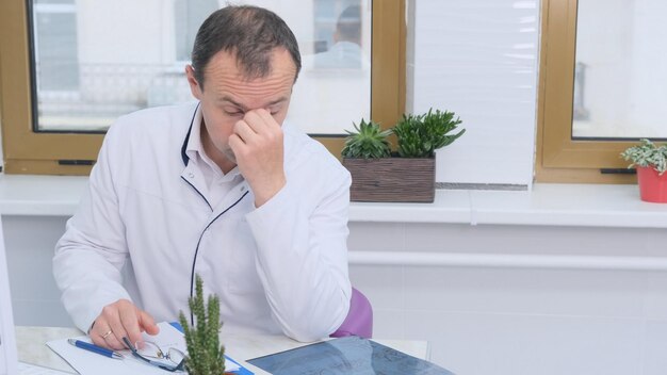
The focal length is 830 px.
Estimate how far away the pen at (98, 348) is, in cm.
137.3
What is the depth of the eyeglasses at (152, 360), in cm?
132.8
